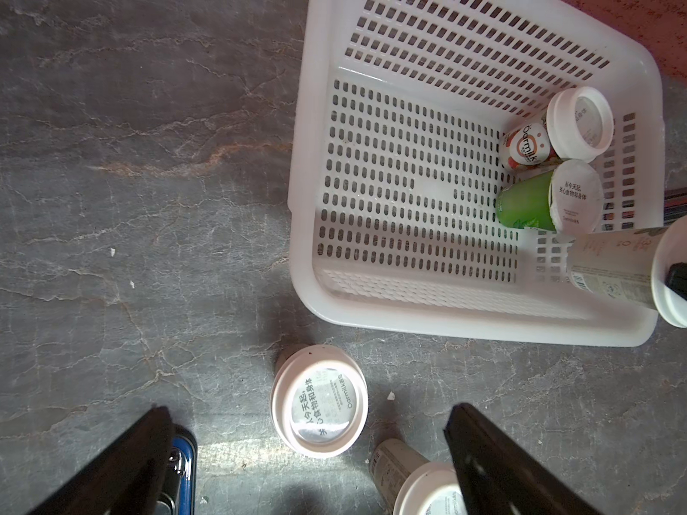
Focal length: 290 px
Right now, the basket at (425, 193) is 27.9 centimetres from the gripper tips.
